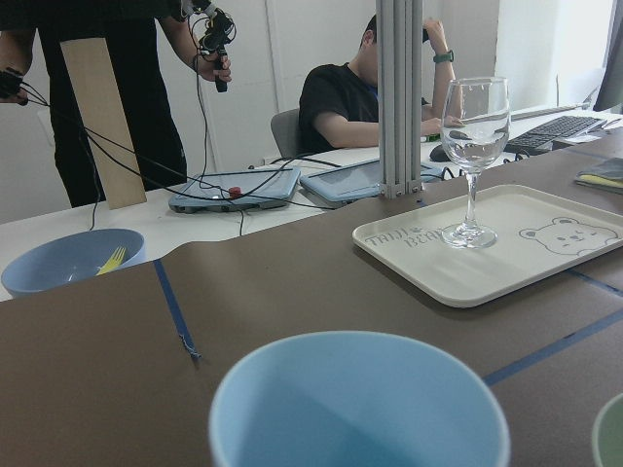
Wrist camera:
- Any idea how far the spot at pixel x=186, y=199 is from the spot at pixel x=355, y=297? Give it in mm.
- About 689mm.
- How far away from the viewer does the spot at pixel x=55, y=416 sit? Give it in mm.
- About 372mm.
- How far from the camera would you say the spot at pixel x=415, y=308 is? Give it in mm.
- About 460mm.
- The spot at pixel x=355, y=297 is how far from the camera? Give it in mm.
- About 490mm.
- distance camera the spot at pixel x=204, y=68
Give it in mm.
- About 1330mm.
